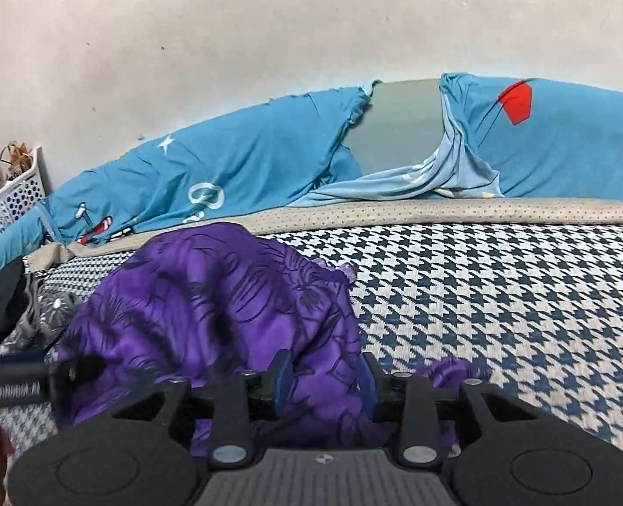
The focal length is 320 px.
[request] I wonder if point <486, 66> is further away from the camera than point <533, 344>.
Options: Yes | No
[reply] Yes
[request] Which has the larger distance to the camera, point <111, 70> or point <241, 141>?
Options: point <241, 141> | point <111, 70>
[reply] point <111, 70>
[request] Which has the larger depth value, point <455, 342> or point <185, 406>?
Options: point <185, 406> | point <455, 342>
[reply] point <455, 342>
